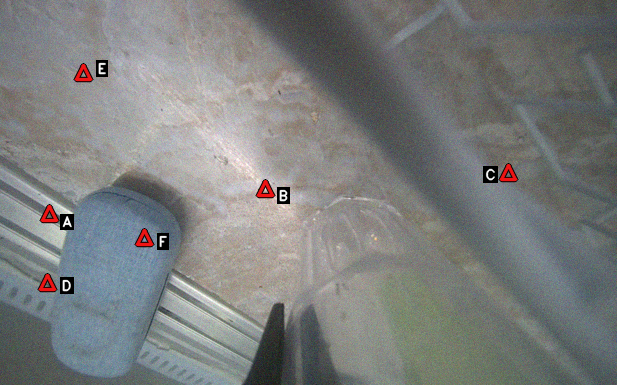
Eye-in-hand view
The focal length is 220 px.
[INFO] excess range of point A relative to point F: 0.028 metres.
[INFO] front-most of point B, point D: Point B.
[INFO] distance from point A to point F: 0.091 metres.
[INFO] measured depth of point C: 0.134 metres.
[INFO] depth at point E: 0.114 metres.
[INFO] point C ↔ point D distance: 0.346 metres.
